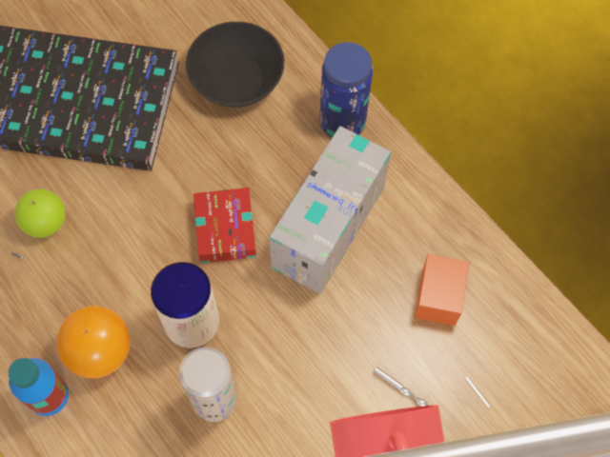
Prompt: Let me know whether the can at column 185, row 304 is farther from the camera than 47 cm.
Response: Yes

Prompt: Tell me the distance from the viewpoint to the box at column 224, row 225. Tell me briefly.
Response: It's about 115.0 cm away.

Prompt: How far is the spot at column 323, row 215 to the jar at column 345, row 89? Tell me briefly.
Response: approx 15.7 cm

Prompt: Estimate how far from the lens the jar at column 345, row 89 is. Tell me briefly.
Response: I'd say 111.2 cm.

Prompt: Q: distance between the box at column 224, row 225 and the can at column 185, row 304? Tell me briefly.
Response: ~16.6 cm

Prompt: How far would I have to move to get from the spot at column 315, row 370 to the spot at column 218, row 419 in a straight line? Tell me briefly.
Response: Estimated: 12.8 cm.

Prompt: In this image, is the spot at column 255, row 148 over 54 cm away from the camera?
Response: Yes

